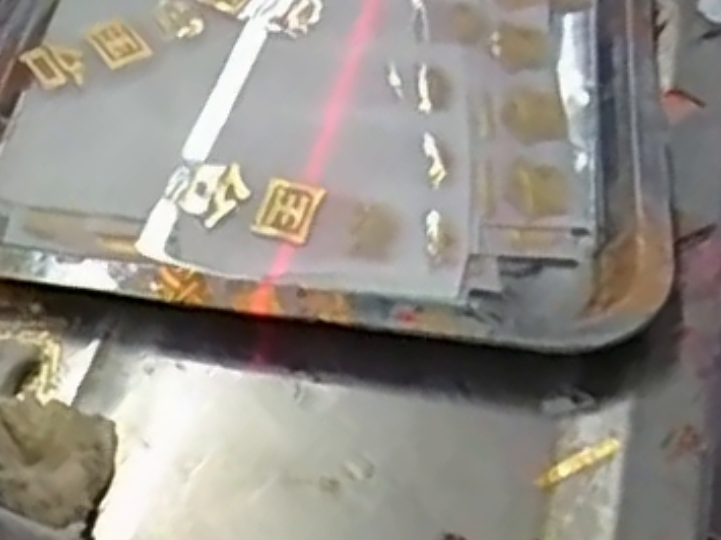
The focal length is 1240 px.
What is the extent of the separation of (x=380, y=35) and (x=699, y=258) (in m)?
0.152

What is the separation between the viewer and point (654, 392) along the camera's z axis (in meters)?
0.395

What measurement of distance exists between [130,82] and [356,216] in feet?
0.351

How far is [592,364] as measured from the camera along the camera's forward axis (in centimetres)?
39.7

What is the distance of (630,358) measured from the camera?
1.316ft

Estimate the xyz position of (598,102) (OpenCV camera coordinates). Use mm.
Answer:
(87, -62, 468)

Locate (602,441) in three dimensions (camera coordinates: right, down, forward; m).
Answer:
(0.072, 0.051, 0.383)

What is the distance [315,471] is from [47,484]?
0.081m

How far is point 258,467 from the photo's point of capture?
375 mm

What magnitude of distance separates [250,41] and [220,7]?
0.026 meters

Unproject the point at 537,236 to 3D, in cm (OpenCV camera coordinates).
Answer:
(6.0, -1.2, 43.4)

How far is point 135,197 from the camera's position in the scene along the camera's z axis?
16.90 inches

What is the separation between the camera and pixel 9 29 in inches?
18.26

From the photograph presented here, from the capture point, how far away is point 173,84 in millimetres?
467

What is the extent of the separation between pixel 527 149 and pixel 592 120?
0.087 ft

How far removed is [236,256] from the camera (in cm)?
41.5

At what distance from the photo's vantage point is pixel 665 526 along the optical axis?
14.42 inches

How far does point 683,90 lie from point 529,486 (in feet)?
0.639
